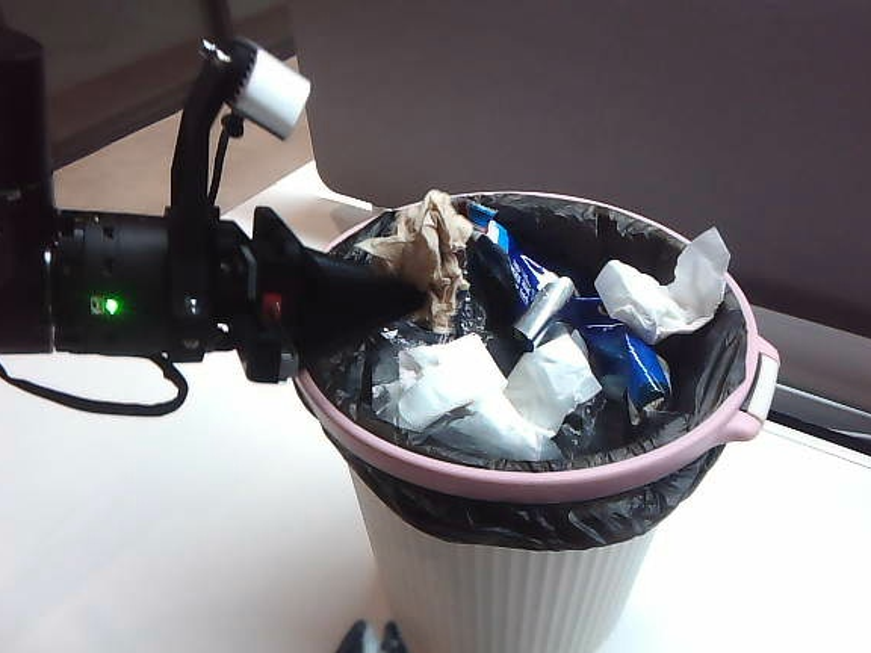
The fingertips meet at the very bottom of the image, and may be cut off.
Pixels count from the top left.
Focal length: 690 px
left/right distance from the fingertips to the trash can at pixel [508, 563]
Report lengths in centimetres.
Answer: right 4.3 centimetres
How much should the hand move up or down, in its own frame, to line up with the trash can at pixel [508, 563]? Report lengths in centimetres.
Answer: down 19.1 centimetres
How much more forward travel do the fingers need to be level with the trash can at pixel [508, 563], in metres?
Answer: approximately 0.186 metres
